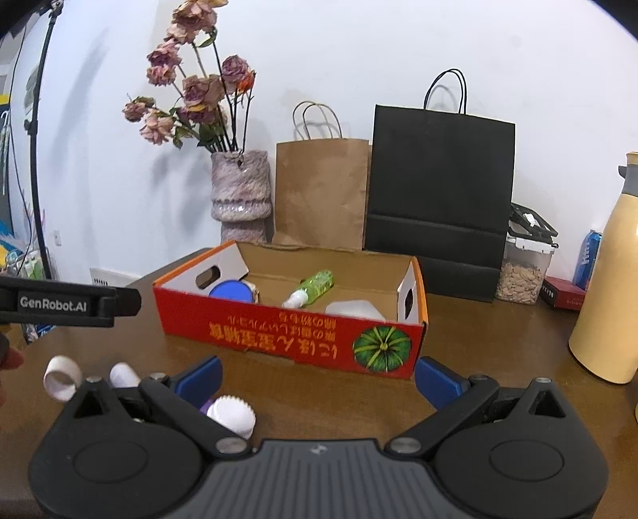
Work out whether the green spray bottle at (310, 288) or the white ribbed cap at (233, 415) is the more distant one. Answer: green spray bottle
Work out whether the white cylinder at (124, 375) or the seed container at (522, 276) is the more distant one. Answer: seed container
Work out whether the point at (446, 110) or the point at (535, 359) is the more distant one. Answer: point at (446, 110)
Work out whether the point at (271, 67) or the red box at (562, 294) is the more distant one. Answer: point at (271, 67)
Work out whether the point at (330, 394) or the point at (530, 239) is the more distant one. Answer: point at (530, 239)
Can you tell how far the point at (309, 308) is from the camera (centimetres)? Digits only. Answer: 44.4
